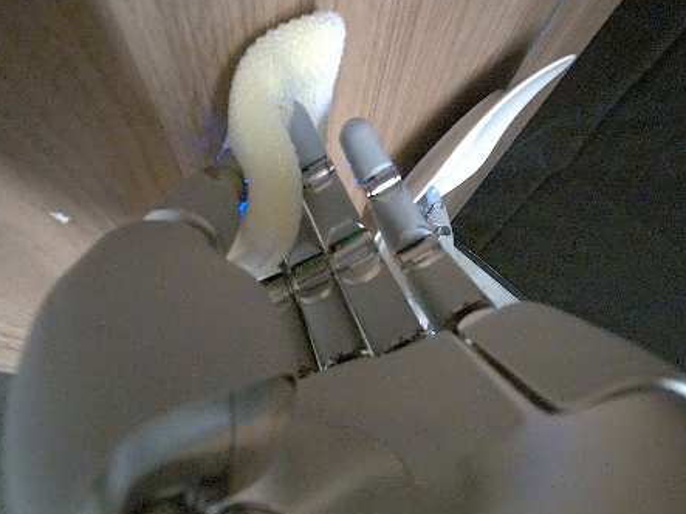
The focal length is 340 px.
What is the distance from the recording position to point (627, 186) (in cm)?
66.8

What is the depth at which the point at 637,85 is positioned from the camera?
585 mm

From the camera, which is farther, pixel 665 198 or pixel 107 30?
pixel 665 198

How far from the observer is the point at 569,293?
0.864 metres

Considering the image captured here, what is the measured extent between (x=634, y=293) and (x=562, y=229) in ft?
0.541

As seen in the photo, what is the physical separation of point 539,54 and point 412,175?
138 millimetres

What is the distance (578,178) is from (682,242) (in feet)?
0.576

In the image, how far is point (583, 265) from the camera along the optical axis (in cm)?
80.5

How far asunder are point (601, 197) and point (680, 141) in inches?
5.31

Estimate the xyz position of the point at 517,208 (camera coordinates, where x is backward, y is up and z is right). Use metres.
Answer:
(-0.835, 0.098, 0.380)

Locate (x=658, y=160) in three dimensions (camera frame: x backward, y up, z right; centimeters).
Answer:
(-61.7, 13.7, 48.3)

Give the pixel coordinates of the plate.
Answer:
[499, 119]

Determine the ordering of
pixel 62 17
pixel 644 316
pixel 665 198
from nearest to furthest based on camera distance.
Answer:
pixel 62 17 < pixel 665 198 < pixel 644 316

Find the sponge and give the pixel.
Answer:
(271, 95)

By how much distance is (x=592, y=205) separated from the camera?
72.6 centimetres

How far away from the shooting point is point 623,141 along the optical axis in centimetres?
63.5

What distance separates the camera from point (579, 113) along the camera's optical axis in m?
0.656

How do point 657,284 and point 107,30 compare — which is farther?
point 657,284

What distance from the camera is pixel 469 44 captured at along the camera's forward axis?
0.677 ft
